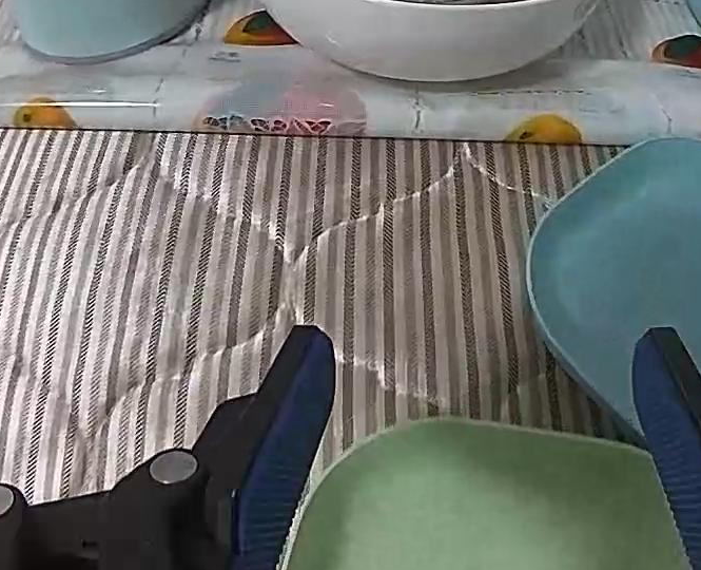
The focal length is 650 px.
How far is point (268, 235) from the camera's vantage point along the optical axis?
27.7 cm

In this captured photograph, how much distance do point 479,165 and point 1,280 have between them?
22.9 cm

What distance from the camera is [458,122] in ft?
0.934

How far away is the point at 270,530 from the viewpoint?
0.282ft

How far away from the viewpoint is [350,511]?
0.208 meters

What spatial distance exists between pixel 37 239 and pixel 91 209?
3.0 cm

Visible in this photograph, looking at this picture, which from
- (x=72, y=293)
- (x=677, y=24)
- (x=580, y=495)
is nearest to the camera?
(x=580, y=495)

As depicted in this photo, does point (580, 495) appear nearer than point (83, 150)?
Yes

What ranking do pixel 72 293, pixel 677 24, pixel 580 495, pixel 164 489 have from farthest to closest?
pixel 677 24 → pixel 72 293 → pixel 580 495 → pixel 164 489

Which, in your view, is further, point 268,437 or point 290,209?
point 290,209

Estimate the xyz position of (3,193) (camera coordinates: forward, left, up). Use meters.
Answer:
(0.287, 0.174, 0.037)

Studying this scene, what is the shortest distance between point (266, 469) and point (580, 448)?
0.144 m

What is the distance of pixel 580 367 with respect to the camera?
0.216m

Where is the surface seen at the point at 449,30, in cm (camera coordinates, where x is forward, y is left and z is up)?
(23.8, -3.7, 9.9)

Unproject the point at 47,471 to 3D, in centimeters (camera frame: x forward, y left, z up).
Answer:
(22.9, 12.1, -7.6)

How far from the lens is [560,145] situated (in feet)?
0.959

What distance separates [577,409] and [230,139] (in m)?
0.195

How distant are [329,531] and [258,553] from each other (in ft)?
0.429

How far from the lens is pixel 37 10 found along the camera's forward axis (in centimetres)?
29.6

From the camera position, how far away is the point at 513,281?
0.865ft

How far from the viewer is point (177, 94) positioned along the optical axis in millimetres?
286

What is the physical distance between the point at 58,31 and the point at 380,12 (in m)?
0.187

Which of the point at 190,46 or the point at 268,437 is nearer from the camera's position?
the point at 268,437
